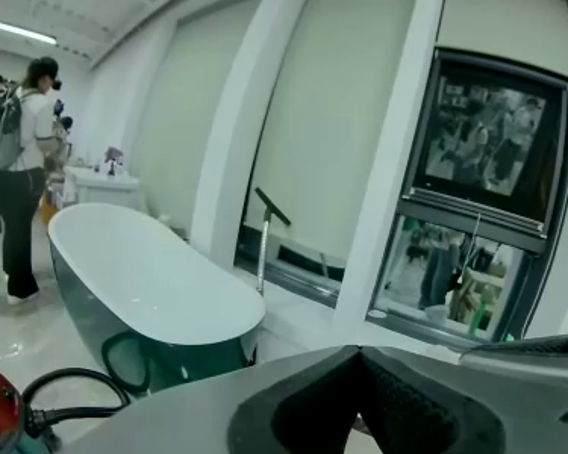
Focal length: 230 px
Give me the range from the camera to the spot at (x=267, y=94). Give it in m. About 1.33 m.
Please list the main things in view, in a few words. Bathtub, person with backpack, windows, blinds, gripper
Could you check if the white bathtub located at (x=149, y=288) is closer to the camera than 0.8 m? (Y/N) N
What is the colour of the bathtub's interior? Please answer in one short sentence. The interior of the bathtub is white.
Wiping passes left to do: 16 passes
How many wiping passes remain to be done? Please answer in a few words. 16 passes
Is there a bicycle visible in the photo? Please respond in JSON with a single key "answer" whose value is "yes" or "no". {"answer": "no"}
